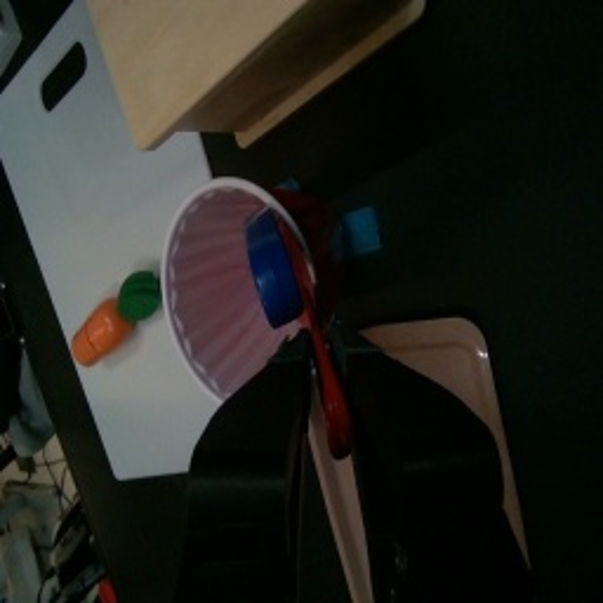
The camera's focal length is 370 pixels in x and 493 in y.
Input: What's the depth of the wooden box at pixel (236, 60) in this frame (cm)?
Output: 16.1 centimeters
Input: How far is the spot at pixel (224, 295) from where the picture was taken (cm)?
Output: 24.9 centimeters
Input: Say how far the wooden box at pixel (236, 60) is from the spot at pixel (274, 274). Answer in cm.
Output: 8.1 centimeters
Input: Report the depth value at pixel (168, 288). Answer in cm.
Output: 21.2 centimeters
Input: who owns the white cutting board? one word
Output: Unknown
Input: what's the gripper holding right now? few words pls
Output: A red-handled utensil
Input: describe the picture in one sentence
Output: A black gripper holds a red-handled utensil at a fluted bowl with a blue object in view, near a white cutting board with a toy carrot, a pinkish tray and a wooden object on a dark surface.
